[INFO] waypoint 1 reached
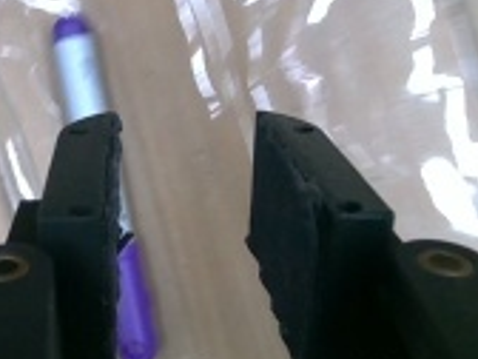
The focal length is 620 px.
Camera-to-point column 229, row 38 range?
Point column 229, row 38 lies at roughly 244 millimetres from the camera.
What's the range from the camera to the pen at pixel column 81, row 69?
Along the camera's viewing axis, the pen at pixel column 81, row 69 is 225 millimetres out.
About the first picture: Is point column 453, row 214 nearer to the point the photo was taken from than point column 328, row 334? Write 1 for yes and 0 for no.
0
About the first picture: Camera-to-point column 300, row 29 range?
Measured from the camera, point column 300, row 29 is 249 millimetres away.
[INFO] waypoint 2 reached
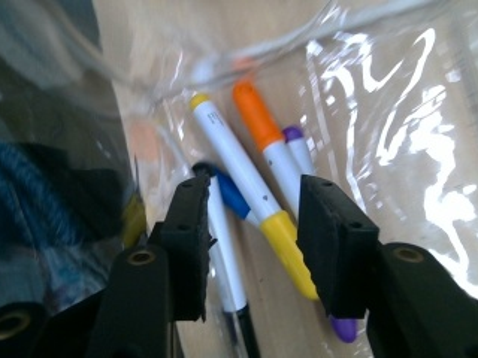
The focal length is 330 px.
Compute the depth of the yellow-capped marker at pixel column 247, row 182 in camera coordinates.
From the viewpoint of this photo, the yellow-capped marker at pixel column 247, row 182 is 188 millimetres away.
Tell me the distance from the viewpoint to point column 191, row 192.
From the lens, point column 191, row 192 is about 92 millimetres away.
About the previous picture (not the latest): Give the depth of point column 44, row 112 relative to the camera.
Point column 44, row 112 lies at roughly 236 millimetres from the camera.
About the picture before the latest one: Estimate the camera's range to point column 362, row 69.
Point column 362, row 69 lies at roughly 254 millimetres from the camera.
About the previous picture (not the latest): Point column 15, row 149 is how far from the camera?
The distance between the lens and point column 15, row 149 is 235 millimetres.
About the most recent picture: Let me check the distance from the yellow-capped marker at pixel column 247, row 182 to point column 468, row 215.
The yellow-capped marker at pixel column 247, row 182 and point column 468, row 215 sit about 140 millimetres from each other.
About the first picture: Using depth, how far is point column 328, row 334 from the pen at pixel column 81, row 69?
The pen at pixel column 81, row 69 lies at a distance from point column 328, row 334 of about 171 millimetres.
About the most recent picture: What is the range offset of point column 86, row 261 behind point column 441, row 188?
How much farther point column 86, row 261 is than point column 441, row 188 from the camera: 47 millimetres.
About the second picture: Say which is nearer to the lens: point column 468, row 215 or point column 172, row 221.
Out of point column 468, row 215 and point column 172, row 221, closest to the camera is point column 172, row 221.
